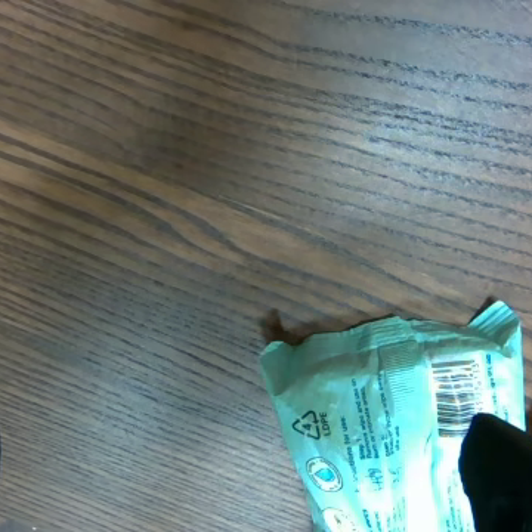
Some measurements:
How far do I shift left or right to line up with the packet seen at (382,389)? right: 52 millimetres
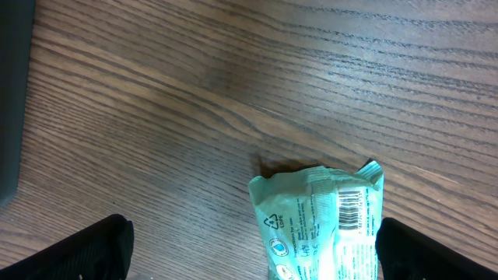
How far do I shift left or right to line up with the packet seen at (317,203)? right: 41 millimetres
